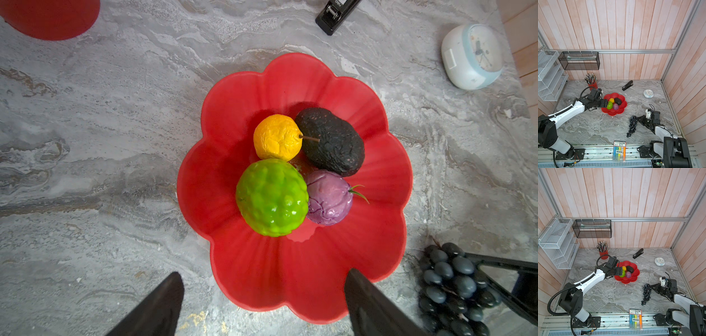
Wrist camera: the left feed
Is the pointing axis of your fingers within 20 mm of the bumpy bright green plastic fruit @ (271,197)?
yes
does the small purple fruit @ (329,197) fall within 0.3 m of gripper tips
yes
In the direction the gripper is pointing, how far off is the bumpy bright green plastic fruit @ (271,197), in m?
0.072 m
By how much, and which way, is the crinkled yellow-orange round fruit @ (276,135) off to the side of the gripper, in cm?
right: 1.5 cm
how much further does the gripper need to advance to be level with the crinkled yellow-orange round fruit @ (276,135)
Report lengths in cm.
12.5 cm
